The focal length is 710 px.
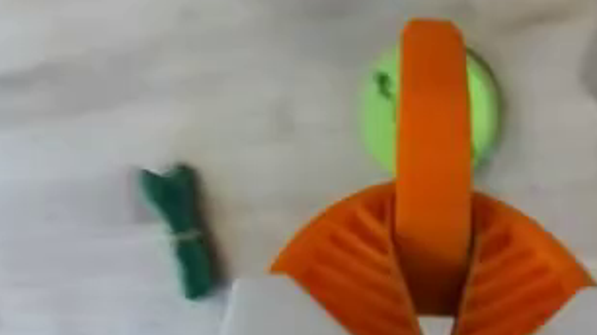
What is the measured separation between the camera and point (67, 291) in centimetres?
63.2

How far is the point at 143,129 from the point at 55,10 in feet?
0.408

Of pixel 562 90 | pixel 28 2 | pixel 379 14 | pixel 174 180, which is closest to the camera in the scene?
pixel 562 90

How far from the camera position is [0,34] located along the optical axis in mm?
644

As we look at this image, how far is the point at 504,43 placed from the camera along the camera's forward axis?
0.424 meters

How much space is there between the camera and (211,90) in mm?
539

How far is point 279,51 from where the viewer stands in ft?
1.662

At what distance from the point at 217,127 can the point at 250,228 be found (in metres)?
0.078

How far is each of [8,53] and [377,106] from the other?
0.347 meters

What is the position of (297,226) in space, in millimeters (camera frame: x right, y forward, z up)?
(0, 511, -42)

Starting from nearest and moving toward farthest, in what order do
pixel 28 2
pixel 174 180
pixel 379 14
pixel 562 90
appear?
pixel 562 90
pixel 379 14
pixel 174 180
pixel 28 2

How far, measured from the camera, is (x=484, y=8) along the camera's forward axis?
16.85 inches

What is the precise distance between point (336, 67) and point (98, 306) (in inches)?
11.46

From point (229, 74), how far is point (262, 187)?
0.278ft

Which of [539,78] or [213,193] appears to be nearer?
[539,78]

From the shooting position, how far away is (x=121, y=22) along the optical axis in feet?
1.891

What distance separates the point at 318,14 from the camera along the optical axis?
48.8cm

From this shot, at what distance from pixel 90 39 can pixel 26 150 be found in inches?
4.63

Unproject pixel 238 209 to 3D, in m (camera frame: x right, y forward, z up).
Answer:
(-0.042, 0.536, -0.031)

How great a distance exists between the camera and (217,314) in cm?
55.3

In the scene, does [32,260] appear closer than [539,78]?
No

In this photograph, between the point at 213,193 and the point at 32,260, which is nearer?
the point at 213,193

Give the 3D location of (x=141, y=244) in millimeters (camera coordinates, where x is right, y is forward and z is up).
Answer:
(-120, 587, -61)
